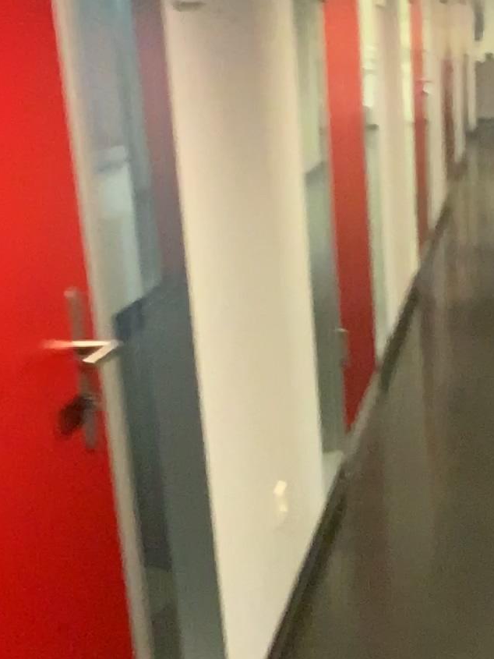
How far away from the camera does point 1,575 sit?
4.52 feet

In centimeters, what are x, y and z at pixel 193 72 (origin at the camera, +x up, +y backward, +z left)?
(47, -234, 10)

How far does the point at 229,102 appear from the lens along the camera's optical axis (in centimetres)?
258

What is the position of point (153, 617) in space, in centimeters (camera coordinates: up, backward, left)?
(-46, -196, 15)

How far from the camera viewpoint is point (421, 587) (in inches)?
129

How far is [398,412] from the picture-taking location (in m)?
4.81

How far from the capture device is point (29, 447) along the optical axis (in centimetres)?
148

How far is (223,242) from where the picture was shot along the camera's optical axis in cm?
250

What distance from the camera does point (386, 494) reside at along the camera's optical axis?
3958 mm

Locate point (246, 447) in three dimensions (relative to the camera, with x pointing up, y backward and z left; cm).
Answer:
(-25, -263, 0)

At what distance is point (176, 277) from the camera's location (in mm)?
2219

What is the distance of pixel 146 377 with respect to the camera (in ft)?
6.75
